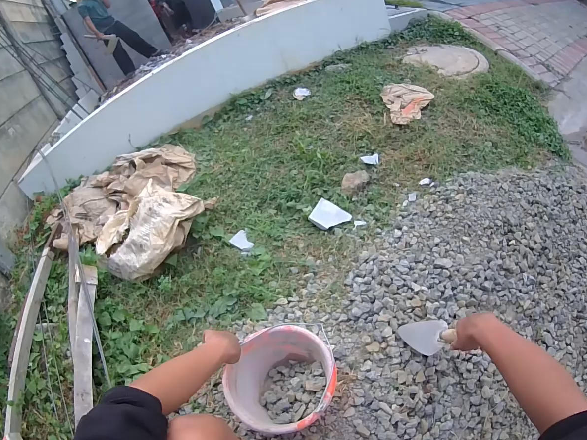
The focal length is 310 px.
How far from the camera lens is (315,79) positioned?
183.6cm

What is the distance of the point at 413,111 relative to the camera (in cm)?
131.4

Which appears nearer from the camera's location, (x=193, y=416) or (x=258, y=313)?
(x=193, y=416)

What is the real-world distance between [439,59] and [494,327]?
1843mm

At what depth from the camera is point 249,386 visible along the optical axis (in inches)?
25.72

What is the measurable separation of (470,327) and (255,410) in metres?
0.50

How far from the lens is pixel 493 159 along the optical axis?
1023 millimetres

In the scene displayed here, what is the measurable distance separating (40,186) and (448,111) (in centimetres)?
232.0

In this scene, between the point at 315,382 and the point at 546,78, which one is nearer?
the point at 315,382

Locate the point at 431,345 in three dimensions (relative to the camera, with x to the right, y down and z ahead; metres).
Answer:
(0.323, 0.283, 0.607)

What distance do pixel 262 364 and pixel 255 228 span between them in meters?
0.56

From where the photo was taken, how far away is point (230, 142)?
1.59 m

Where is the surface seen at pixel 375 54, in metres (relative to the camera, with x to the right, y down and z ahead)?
(0.591, -1.182, 1.881)

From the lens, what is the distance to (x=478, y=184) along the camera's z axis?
92.9 centimetres

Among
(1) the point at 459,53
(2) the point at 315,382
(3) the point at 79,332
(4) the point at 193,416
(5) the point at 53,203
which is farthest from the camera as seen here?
(1) the point at 459,53

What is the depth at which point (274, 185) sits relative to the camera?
1.26m

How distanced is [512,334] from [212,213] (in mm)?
1066

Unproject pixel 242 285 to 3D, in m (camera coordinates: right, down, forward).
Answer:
(-0.161, 0.207, 0.937)

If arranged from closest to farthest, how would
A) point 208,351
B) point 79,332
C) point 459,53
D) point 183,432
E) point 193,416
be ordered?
point 183,432, point 193,416, point 208,351, point 79,332, point 459,53

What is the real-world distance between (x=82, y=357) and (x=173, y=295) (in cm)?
38.6

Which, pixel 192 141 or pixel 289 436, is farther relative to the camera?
pixel 192 141

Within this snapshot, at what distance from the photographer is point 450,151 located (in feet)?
3.69

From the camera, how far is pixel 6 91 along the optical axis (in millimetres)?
1568
